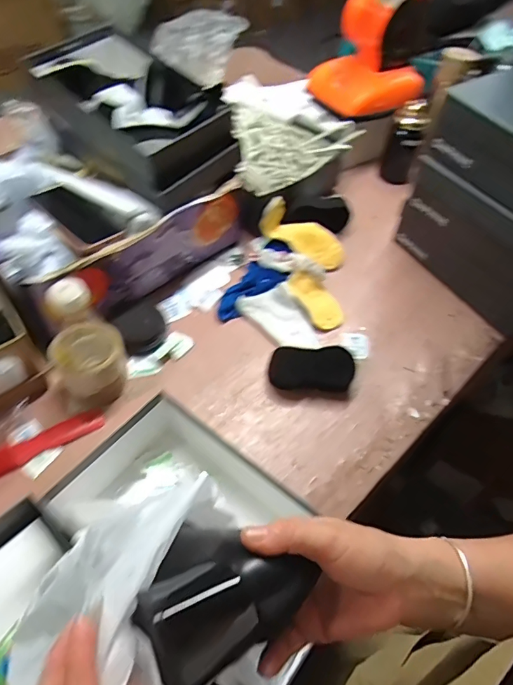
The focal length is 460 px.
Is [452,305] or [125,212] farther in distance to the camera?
[452,305]

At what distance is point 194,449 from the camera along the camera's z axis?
1.992 ft

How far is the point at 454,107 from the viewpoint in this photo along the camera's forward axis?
2.205 feet

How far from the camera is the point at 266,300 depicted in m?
0.757

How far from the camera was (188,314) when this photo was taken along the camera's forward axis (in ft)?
2.459

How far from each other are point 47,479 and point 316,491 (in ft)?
1.130

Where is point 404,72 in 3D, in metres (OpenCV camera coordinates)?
(0.297, -0.541, 0.909)

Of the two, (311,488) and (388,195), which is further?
(388,195)

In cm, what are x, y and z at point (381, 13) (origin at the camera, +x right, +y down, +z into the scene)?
(23.0, -60.5, 83.3)

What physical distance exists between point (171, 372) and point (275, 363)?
0.515ft

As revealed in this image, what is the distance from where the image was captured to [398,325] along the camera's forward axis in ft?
2.622

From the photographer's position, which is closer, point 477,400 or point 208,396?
point 208,396

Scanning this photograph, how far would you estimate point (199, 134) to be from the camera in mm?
674

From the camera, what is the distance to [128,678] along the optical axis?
0.814ft

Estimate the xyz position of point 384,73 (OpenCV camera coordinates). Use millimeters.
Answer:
(260, -544, 918)

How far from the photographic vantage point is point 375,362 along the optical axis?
709 millimetres

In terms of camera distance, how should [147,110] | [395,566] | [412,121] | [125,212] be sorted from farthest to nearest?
[412,121]
[147,110]
[125,212]
[395,566]

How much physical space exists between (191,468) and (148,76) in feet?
1.997

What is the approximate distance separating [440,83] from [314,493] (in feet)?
2.736

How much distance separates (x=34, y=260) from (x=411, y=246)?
25.42 inches

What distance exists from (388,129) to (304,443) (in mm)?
685

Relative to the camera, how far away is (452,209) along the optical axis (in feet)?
2.390

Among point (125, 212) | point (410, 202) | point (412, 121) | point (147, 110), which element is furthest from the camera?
point (412, 121)
